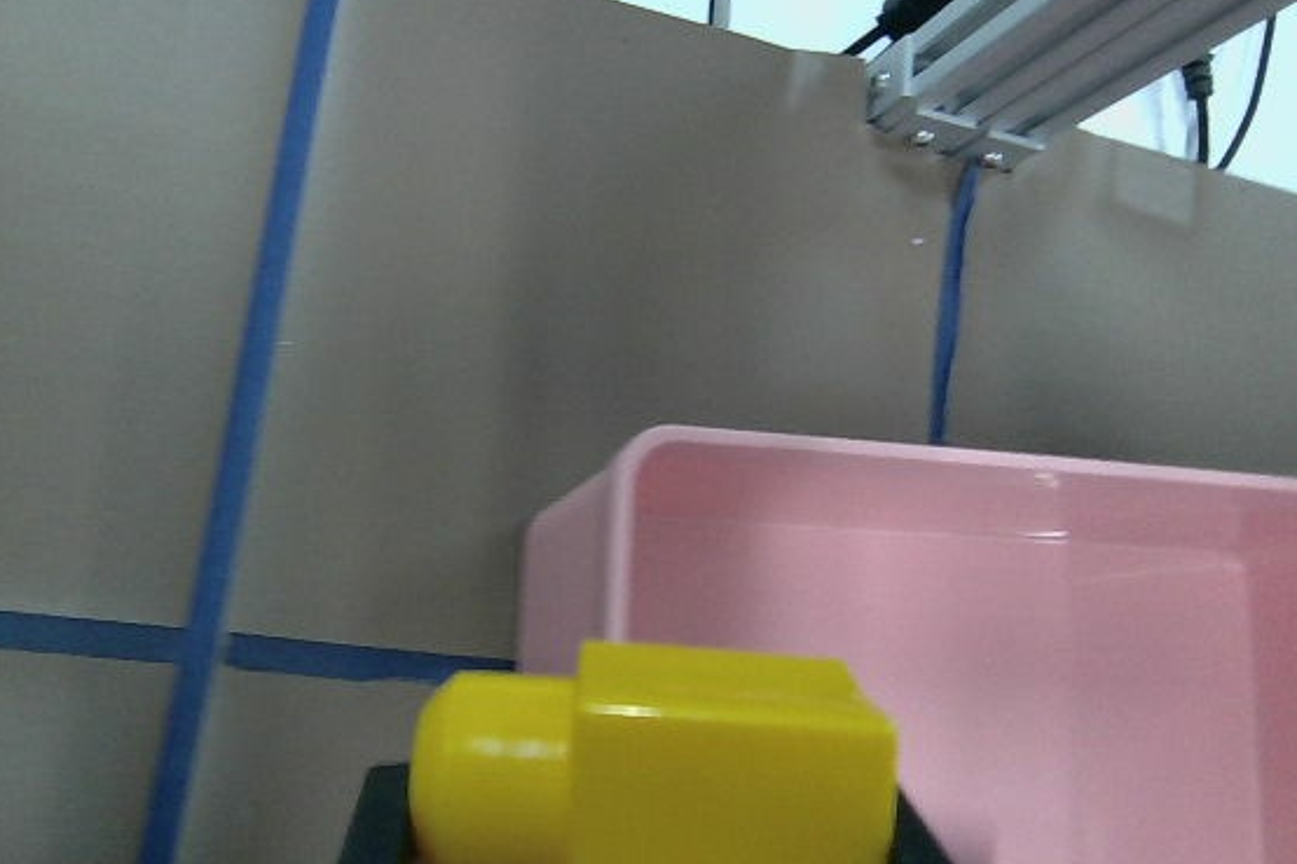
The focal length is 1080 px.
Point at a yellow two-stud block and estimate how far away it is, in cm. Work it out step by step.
Pixel: (701, 794)
Endpoints: (413, 810), (893, 810)
Apparent size = 893 - 413 = 480 px
Actual size ≈ 5.8 cm
Depth = focal length × actual size / apparent size = 1080 × 5.8 / 480 = 13.1 cm
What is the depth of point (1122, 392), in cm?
43.6
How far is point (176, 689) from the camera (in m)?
0.30
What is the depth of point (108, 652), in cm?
29.9
